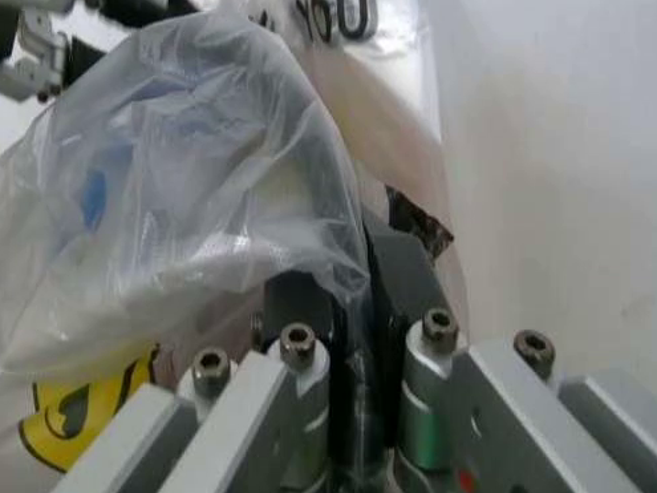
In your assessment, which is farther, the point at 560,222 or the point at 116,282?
the point at 560,222

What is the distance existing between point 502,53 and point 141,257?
380 millimetres

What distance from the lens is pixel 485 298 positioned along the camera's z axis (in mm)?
476

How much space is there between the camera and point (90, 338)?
0.120m

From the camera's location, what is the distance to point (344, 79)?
0.364 meters

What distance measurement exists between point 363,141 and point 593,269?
26.6 centimetres

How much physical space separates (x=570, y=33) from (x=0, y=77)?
16.99 inches

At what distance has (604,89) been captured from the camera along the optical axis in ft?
1.341

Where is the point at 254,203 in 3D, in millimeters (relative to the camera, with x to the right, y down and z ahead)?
(-19, -8, 106)

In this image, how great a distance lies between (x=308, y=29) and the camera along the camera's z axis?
37.5 cm

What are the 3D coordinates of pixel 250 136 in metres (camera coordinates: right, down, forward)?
(-0.021, -0.022, 0.114)

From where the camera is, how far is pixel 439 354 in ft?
0.278

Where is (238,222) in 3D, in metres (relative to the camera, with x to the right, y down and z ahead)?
(-0.023, -0.004, 0.106)

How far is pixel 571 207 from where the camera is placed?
444 millimetres

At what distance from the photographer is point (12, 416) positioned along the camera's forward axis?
0.149 metres

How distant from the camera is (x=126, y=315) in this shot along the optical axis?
0.113 meters

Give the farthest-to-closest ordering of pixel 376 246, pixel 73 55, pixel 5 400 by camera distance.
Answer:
pixel 73 55
pixel 5 400
pixel 376 246

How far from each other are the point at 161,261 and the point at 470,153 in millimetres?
374

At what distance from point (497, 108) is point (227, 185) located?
14.46 inches

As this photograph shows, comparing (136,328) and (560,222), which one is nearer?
(136,328)

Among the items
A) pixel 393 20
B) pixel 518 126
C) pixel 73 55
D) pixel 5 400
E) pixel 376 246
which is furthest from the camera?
pixel 518 126

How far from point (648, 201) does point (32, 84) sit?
515mm
